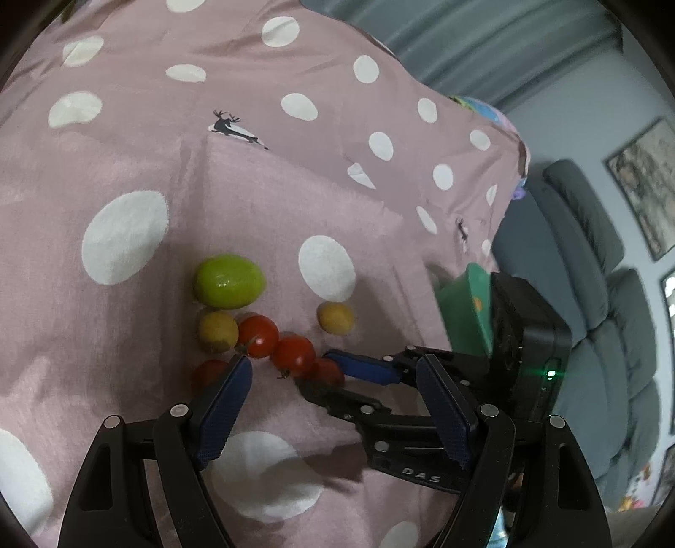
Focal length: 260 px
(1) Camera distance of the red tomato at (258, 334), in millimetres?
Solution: 154mm
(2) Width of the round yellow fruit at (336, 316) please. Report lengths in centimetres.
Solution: 3.1cm
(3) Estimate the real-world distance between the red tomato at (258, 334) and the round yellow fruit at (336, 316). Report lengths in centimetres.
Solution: 7.1cm
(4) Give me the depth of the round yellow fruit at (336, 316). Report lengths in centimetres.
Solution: 20.6cm
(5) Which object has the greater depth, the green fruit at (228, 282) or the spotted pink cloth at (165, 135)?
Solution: the spotted pink cloth
